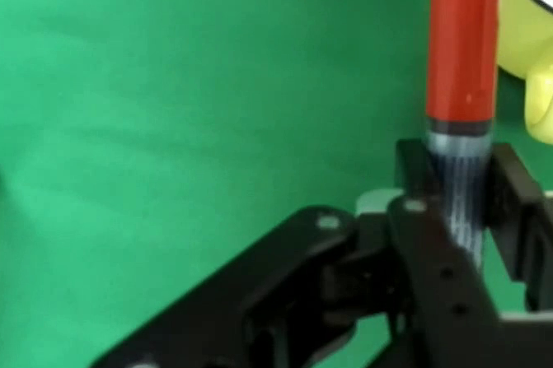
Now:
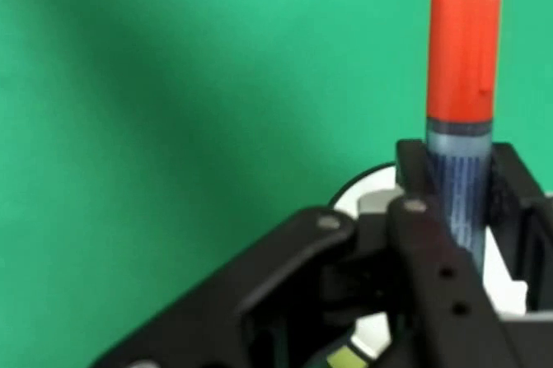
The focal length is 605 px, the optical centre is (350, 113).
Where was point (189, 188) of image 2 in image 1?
out of view
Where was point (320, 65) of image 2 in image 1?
out of view
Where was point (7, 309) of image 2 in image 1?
[157, 22]
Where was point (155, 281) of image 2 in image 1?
out of view
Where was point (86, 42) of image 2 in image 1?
out of view
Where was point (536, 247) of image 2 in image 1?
on the gripper
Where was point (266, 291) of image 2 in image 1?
on the gripper
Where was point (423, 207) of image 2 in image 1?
on the gripper
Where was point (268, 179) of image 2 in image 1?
out of view
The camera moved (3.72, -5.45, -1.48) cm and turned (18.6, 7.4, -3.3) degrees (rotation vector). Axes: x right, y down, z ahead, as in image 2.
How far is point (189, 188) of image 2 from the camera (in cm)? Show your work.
Same point in image 1: out of view, so can't triangulate
Depth ≈ 35.3 cm
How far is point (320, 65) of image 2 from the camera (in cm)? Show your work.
Same point in image 1: out of view, so can't triangulate
Depth ≈ 41.1 cm
